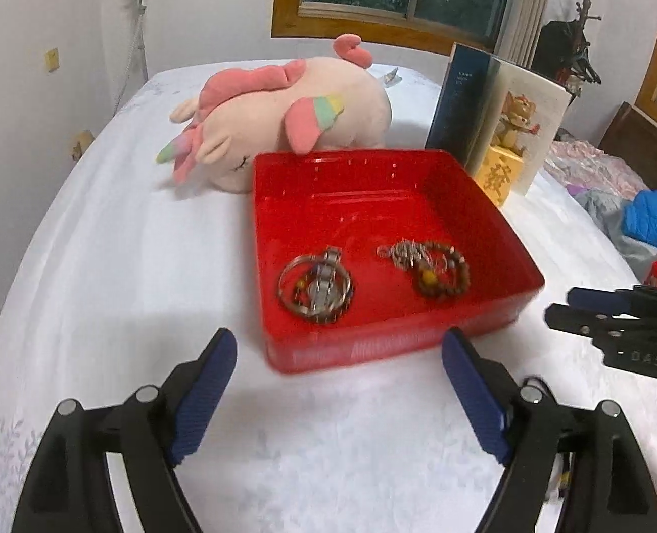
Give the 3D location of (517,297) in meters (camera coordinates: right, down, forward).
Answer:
(0.159, 0.028, 0.227)

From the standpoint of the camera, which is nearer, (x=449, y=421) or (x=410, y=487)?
(x=410, y=487)

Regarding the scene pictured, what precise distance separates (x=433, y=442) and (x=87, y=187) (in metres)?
0.57

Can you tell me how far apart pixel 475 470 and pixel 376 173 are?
348 mm

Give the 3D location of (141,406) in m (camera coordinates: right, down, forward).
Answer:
(-0.053, 0.040, 0.069)

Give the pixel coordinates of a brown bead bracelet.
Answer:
(427, 265)

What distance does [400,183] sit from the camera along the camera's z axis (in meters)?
0.40

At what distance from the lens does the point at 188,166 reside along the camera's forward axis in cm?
32.1

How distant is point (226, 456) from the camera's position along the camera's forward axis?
0.630 feet

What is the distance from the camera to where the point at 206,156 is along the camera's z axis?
288mm

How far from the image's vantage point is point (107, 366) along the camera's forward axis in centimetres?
22.2

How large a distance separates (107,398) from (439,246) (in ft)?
1.23

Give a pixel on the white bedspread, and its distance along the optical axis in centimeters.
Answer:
(136, 275), 28.8 centimeters

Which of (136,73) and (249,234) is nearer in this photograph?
(249,234)

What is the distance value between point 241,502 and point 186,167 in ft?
1.11

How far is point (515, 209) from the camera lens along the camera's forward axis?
1.393ft

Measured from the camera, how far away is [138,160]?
1.417 ft

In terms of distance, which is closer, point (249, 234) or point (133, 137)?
point (249, 234)

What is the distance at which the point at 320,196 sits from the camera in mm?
389
